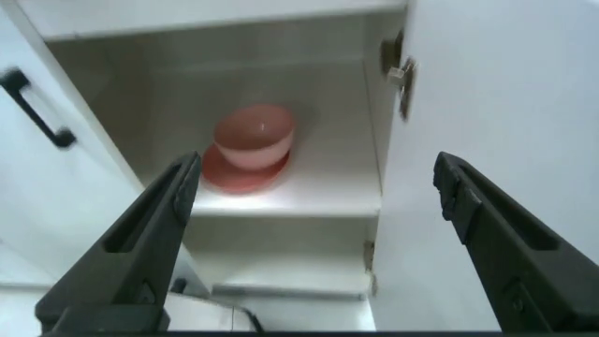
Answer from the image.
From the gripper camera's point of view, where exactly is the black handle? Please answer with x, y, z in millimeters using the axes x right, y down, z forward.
(-289, -88, 310)
